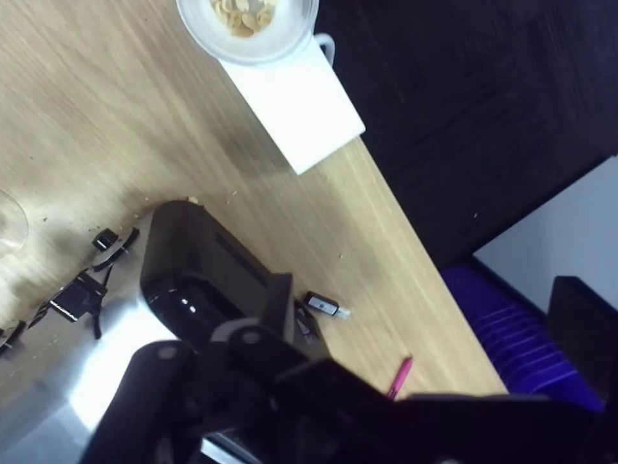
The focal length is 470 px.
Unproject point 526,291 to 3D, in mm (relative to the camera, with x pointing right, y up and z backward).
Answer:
(600, -165, -1272)

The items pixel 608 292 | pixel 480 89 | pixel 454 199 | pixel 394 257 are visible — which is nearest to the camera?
pixel 394 257

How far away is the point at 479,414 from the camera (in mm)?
89

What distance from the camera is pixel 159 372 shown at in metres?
0.102

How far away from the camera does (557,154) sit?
1461 millimetres

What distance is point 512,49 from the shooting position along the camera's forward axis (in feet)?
4.244

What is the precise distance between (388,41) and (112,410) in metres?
1.268

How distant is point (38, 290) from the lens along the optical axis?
0.485 metres

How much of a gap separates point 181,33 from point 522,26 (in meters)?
1.172

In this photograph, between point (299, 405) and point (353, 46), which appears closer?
point (299, 405)

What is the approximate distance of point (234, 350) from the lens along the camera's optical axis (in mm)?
112

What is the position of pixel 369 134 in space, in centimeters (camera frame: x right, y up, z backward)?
(16.9, 27.2, -131.1)

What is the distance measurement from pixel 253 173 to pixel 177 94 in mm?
101

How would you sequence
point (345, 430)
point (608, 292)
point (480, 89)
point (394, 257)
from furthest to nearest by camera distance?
1. point (480, 89)
2. point (608, 292)
3. point (394, 257)
4. point (345, 430)

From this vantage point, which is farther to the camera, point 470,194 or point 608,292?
point 470,194

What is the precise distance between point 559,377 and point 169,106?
38.52 inches

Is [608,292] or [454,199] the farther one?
[454,199]

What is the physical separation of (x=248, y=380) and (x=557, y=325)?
10.4cm

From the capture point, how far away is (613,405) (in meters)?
0.081

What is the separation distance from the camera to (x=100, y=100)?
1.400 ft

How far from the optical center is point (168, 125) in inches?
17.54

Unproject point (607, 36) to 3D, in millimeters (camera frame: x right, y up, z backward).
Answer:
(872, 572, -1336)

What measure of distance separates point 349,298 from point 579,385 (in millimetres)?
760
